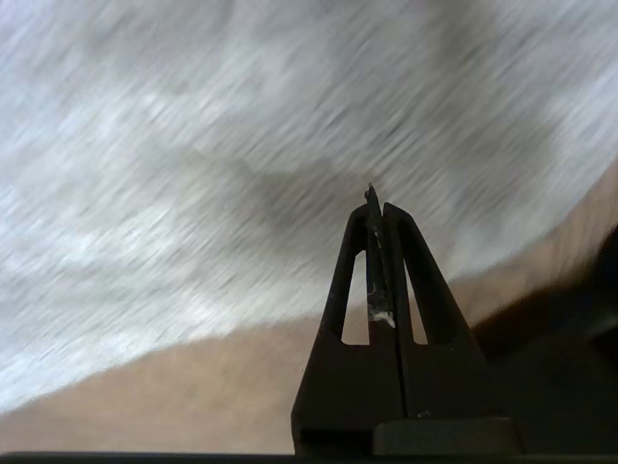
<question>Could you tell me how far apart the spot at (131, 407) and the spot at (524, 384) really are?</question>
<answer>Around 25.3 cm, point to point.</answer>
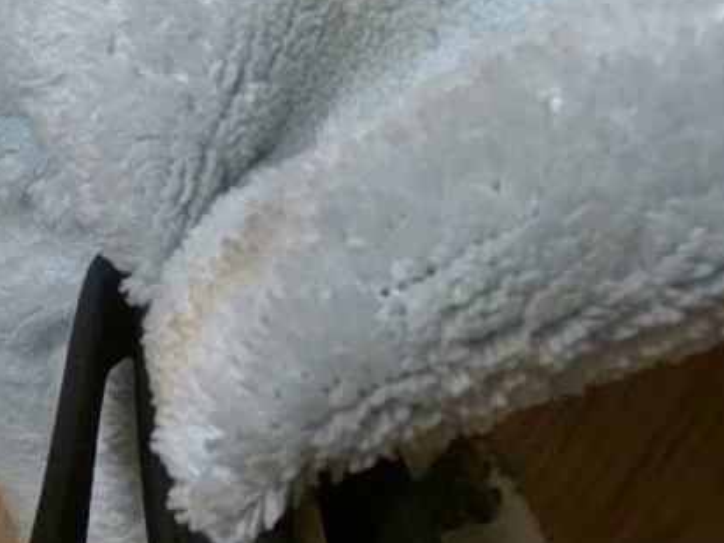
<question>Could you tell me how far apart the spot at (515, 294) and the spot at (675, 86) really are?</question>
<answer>Around 1.8 cm, point to point.</answer>
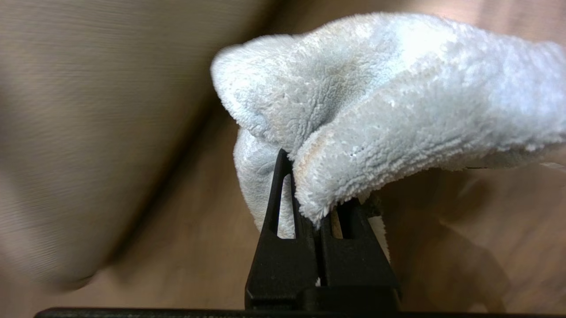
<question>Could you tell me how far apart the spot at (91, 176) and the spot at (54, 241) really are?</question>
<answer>Around 11.5 cm, point to point.</answer>
